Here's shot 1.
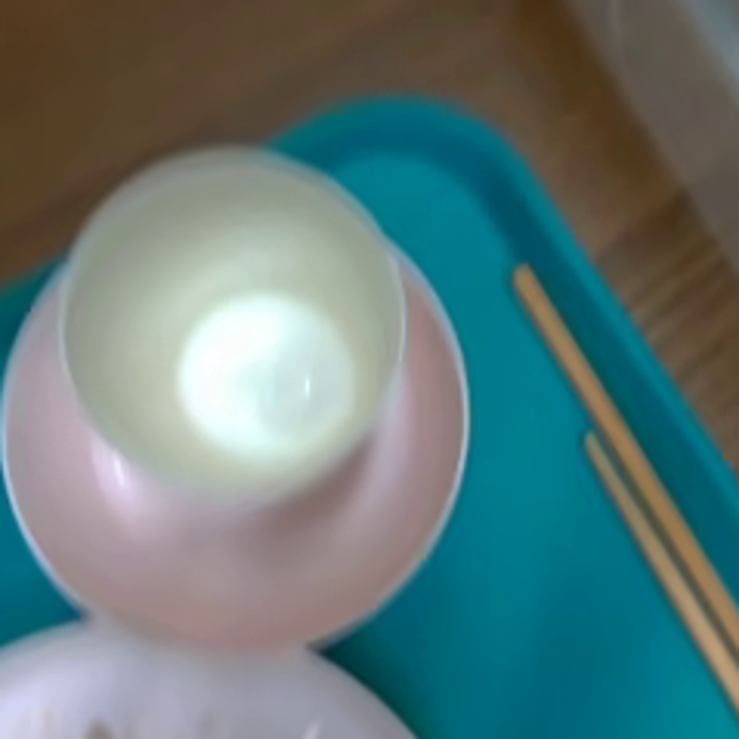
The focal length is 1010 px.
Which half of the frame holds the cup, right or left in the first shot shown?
left
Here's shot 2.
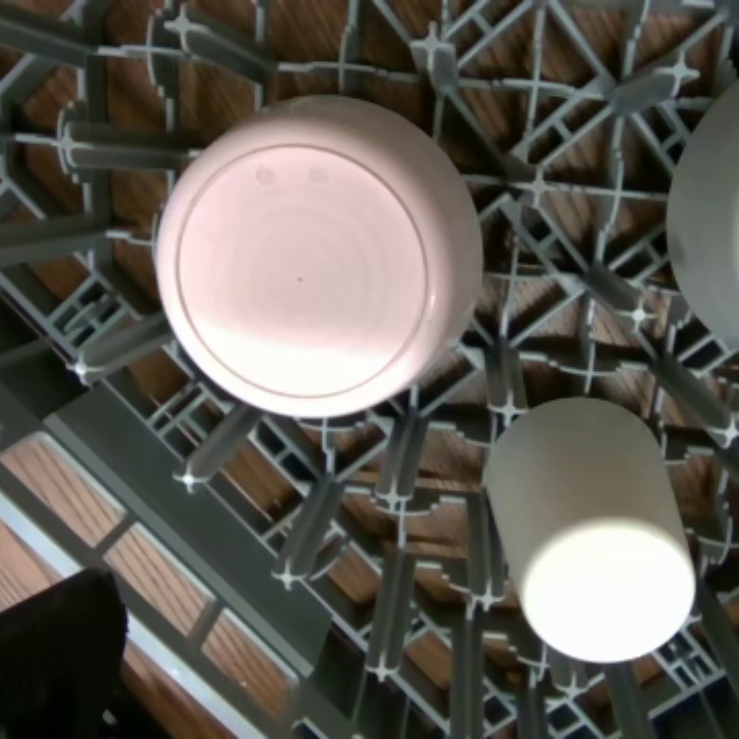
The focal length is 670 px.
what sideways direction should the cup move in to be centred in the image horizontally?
left
